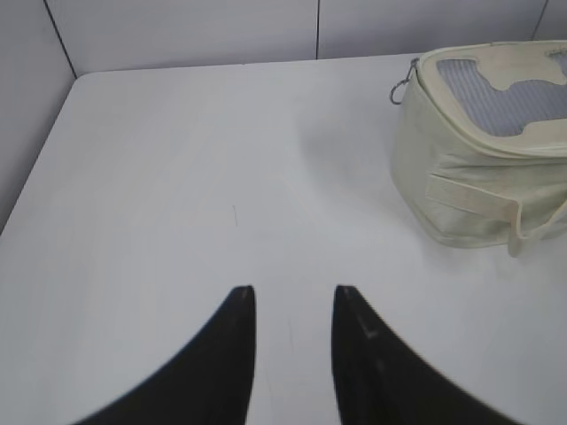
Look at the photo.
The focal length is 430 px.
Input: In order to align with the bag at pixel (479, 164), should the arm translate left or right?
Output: Right.
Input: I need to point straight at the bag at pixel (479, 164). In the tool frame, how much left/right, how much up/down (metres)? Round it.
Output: Right: 0.16 m / down: 0.03 m.
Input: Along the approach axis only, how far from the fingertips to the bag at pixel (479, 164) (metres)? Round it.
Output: About 0.25 m.
